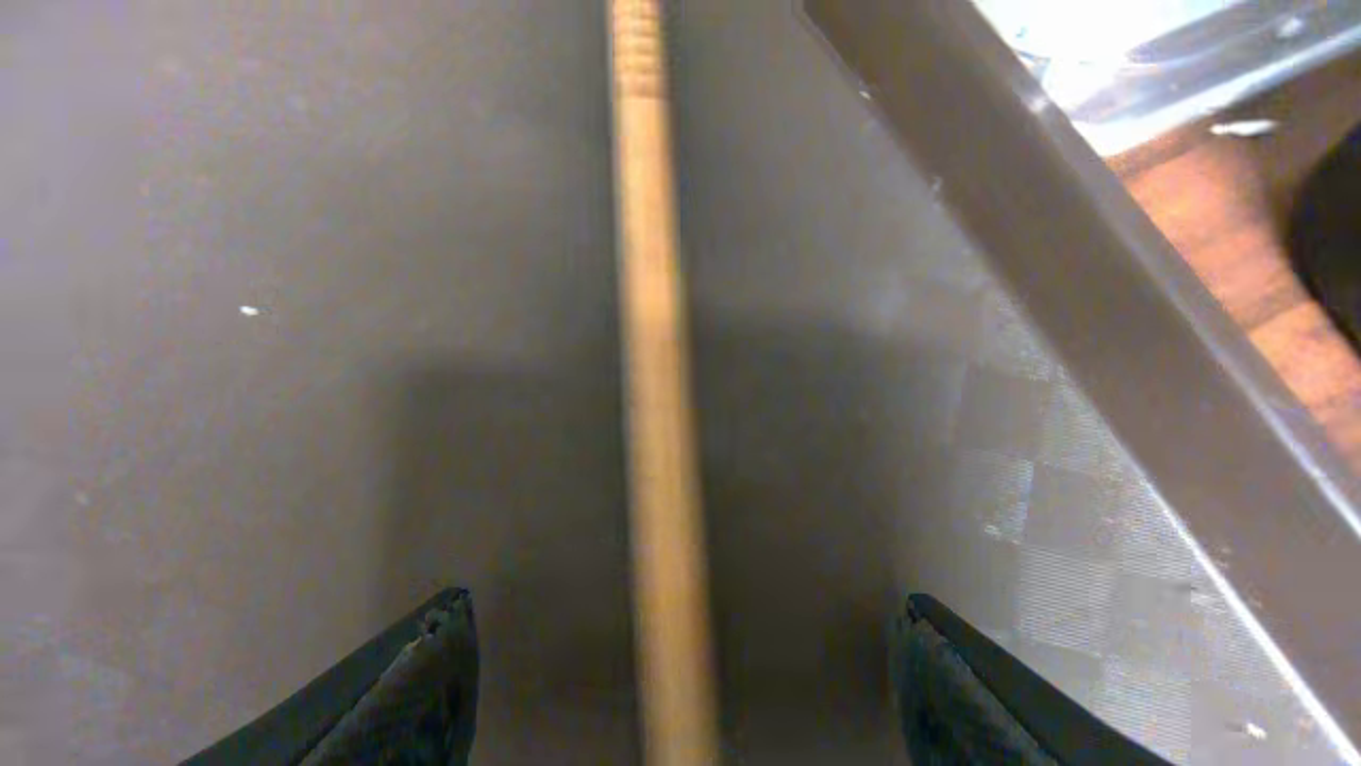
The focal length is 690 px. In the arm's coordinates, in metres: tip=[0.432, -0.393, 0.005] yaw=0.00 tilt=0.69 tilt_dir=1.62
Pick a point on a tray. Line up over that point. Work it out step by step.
Tray: at (254, 254)
Spot straight below the gripper: (680, 623)
Offset right in the image: about -0.075 m
Offset up in the image: about 0.059 m
Image right, in the arm's axes = (cos(yaw), sin(yaw)) = (cos(0.00), sin(0.00)) = (1.000, 0.000)
Image up, in the arm's axes = (-sin(yaw), cos(yaw)) = (0.000, 1.000)
Move = offset right * image right + offset up * image up = -0.075 * (1.000, 0.000) + 0.059 * (0.000, 1.000) = (-0.075, 0.059) m
New position = tip + move = (0.432, -0.393) + (-0.075, 0.059) = (0.357, -0.334) m
Distance to move = sqrt((-0.075)^2 + 0.059^2) = 0.095 m
Lined up before moving (within 0.02 m)? 0.095 >= 0.02, so no
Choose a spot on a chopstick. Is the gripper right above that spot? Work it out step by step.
Chopstick: at (647, 320)
Spot straight below the gripper: (680, 623)
Offset right in the image: about -0.006 m
Offset up in the image: about 0.046 m
Image right, in the arm's axes = (cos(yaw), sin(yaw)) = (cos(0.00), sin(0.00)) = (1.000, 0.000)
Image up, in the arm's axes = (-sin(yaw), cos(yaw)) = (0.000, 1.000)
Move = offset right * image right + offset up * image up = -0.006 * (1.000, 0.000) + 0.046 * (0.000, 1.000) = (-0.006, 0.046) m
New position = tip + move = (0.432, -0.393) + (-0.006, 0.046) = (0.426, -0.347) m
Distance to move = sqrt((-0.006)^2 + 0.046^2) = 0.046 m
Lined up (within 0.02 m)? 0.046 >= 0.02, so no
